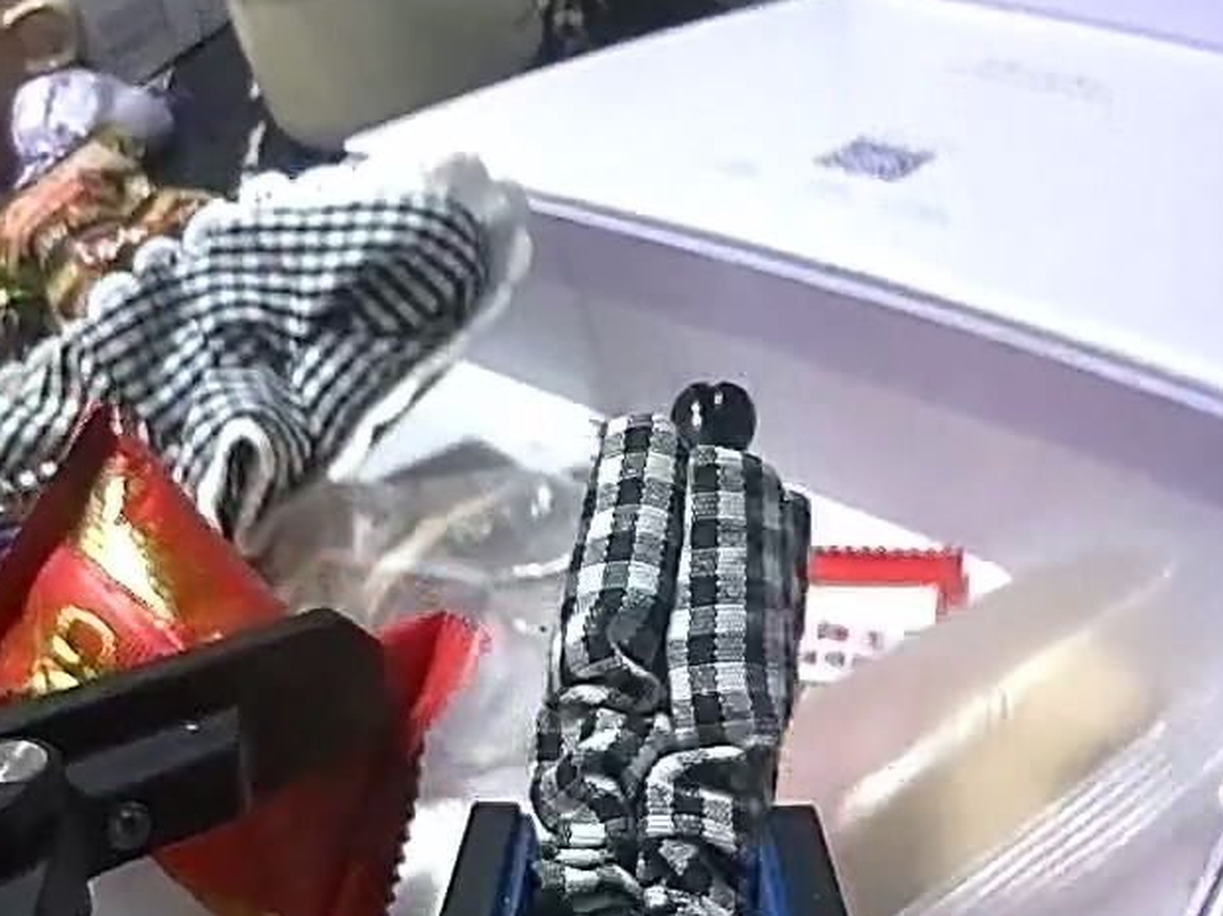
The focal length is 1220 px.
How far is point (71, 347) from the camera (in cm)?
19.2
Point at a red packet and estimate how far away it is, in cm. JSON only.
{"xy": [115, 574], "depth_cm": 13.8}
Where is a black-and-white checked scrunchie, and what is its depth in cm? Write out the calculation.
Position in the image: (672, 672)
Edge pixels: (536, 851), (752, 867)
Size in pixels = √((752 - 536)² + (867 - 851)²) = 217 px
True size ≈ 2.0 cm
Depth = focal length × true size / size in pixels = 1220 × 2.0 / 217 = 11.2 cm
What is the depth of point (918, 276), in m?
0.186
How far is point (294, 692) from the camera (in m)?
0.127
